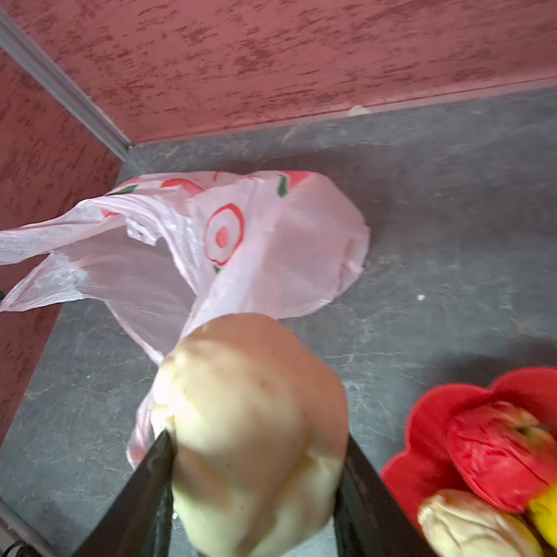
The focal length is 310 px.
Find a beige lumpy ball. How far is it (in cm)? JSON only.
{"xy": [249, 397], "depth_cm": 8.2}
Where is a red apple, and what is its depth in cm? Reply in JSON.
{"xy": [502, 447], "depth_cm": 23.5}
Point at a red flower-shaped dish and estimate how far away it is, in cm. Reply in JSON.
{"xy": [552, 393], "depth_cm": 26.5}
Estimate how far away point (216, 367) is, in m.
0.088
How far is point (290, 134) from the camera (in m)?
0.561
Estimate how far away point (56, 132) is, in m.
0.681
